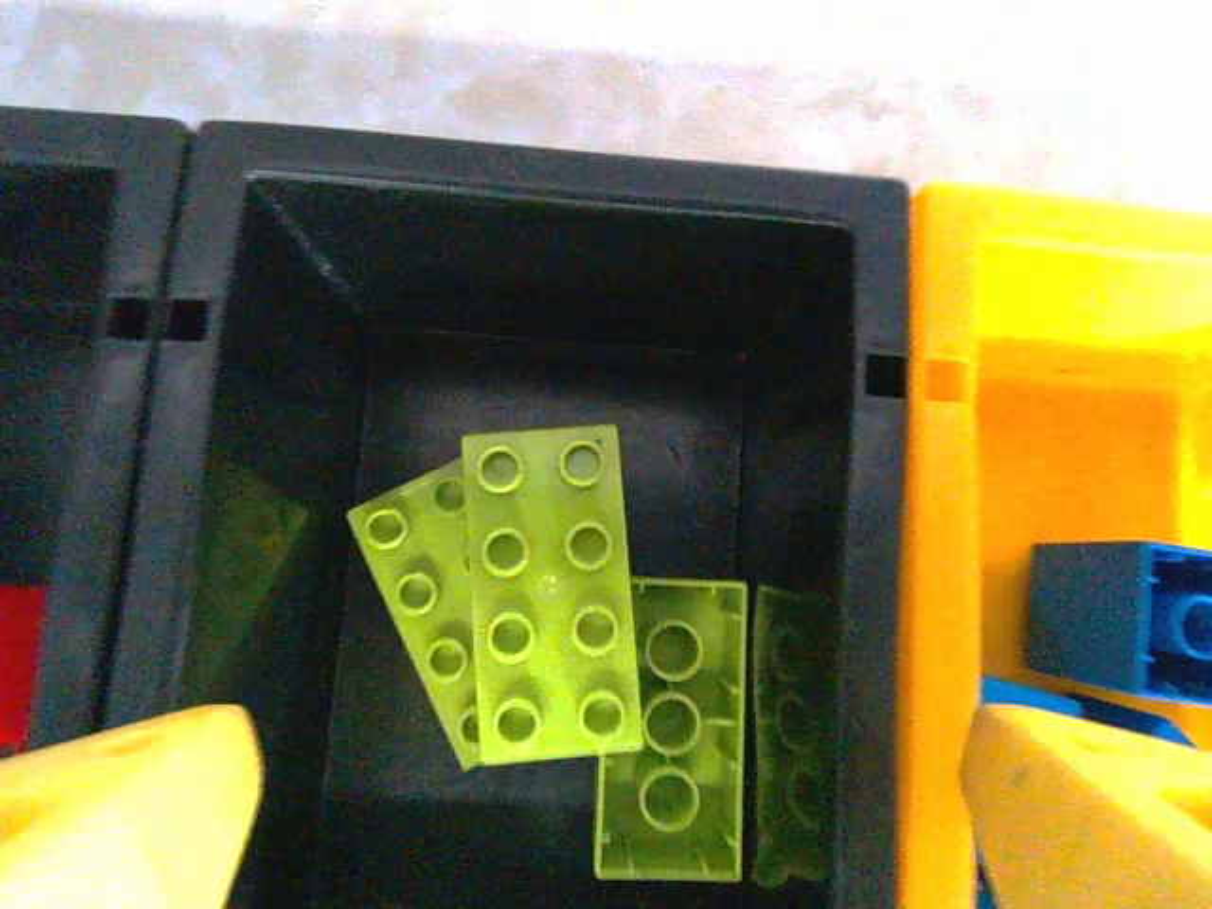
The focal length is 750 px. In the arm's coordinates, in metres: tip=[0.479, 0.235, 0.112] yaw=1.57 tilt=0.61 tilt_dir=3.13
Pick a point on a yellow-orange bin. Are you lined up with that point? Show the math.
Yellow-orange bin: at (1061, 322)
Where the gripper would land if it went straight down: (605, 689)
Gap right in the image ≈ 0.097 m
Gap up in the image ≈ 0.073 m
Image right, in the arm's axes = (cos(yaw), sin(yaw)) = (cos(1.57), sin(1.57)) = (0.001, 1.000)
Image up, in the arm's axes = (-sin(yaw), cos(yaw)) = (-1.000, 0.001)
Move = gap right · image right + gap up · image up = 0.097 · (0.001, 1.000) + 0.073 · (-1.000, 0.001) = (-0.073, 0.097) m
Goal = tip + move = (0.479, 0.235) + (-0.073, 0.097) = (0.406, 0.332) m
Distance to move = √((-0.073)² + 0.097²) = 0.121 m
Lined up (within 0.02 m)? 0.121 ≥ 0.02, so no
